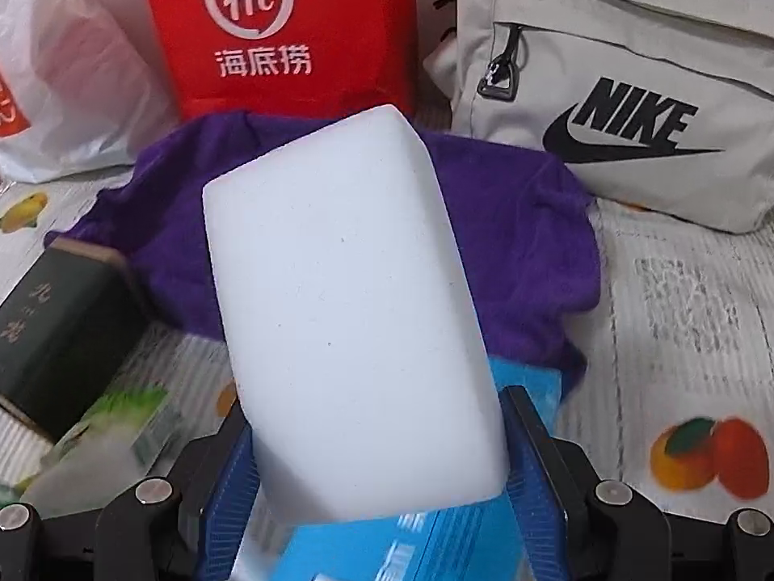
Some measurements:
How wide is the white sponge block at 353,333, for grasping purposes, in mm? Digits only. 52
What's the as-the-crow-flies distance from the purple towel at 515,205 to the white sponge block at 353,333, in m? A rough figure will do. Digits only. 0.28
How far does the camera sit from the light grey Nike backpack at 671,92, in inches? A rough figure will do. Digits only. 12
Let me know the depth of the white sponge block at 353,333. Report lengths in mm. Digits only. 97
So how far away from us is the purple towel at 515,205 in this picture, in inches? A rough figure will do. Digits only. 14
